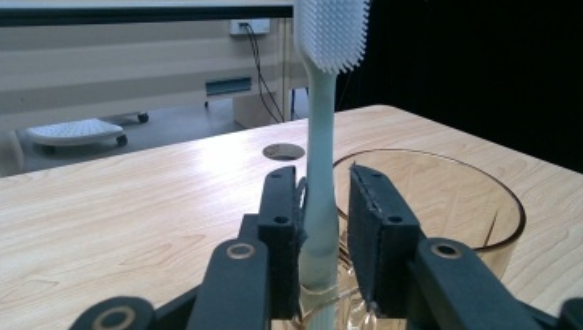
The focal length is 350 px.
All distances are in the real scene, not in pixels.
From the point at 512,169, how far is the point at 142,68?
1402 mm

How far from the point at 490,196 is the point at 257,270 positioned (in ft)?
0.421

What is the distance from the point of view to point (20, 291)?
21.6 cm

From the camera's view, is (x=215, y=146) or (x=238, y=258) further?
(x=215, y=146)

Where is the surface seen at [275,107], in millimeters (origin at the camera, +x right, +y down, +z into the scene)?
(-85, -298, 1845)

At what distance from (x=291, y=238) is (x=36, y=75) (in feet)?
5.022

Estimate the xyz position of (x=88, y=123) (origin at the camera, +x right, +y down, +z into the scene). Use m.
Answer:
(-1.169, -0.236, 1.999)

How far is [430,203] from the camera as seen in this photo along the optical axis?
0.178 meters

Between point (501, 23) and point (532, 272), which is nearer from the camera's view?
point (532, 272)

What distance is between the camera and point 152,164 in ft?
1.257

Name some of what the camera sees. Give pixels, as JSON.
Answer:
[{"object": "upright toothbrush", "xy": [323, 144]}, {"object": "glass", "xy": [461, 201]}]

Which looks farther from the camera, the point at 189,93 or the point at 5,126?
the point at 189,93

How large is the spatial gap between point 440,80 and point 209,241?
4.519 ft

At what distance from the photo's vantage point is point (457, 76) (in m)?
1.333

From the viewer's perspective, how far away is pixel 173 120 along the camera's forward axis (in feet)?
7.911

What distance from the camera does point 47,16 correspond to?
0.934 metres

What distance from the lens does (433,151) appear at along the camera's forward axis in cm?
42.8

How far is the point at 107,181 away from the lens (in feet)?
1.130
